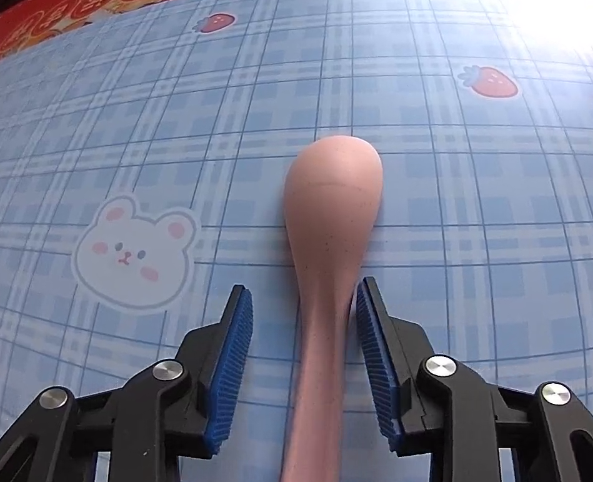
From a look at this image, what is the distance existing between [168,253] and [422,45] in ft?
0.542

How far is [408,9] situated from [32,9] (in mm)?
518

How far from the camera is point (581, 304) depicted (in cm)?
11.0

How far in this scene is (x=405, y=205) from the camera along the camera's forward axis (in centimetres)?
14.2

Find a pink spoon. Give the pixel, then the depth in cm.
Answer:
(324, 272), 12.4 cm

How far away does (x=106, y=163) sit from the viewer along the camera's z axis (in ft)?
0.607

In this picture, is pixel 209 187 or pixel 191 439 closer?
pixel 191 439

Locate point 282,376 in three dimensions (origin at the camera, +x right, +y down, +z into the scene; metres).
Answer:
(-0.005, 0.045, 0.123)

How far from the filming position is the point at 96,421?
6.9 centimetres

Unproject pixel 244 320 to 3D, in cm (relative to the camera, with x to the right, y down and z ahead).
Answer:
(-1.6, 2.4, 11.4)

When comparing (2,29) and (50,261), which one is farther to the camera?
(2,29)

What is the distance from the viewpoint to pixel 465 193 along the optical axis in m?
0.139

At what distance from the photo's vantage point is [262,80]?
0.621ft

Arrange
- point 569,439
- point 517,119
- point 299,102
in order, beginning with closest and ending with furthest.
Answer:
point 569,439, point 517,119, point 299,102

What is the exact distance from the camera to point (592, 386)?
0.096 meters

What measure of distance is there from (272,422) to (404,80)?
0.522 ft

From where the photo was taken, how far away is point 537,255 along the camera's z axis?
0.122 metres

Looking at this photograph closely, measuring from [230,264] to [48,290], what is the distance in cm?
9.5
